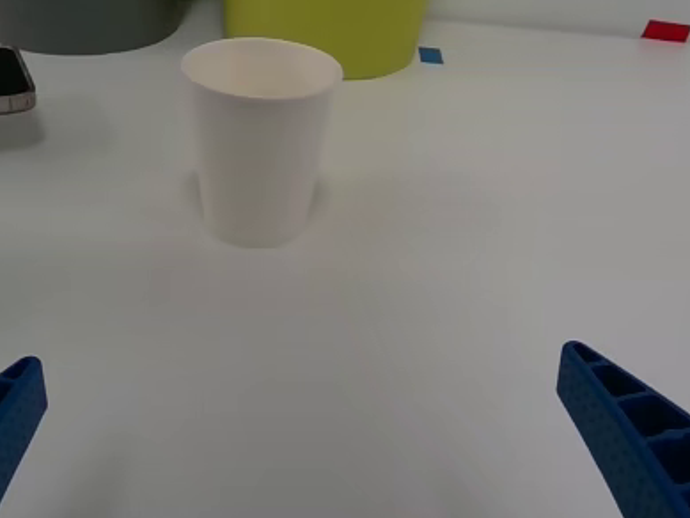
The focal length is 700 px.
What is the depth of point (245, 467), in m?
0.23
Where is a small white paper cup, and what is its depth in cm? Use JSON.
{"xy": [258, 141], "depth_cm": 29.1}
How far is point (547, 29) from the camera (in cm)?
67.9
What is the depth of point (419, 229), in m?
0.36
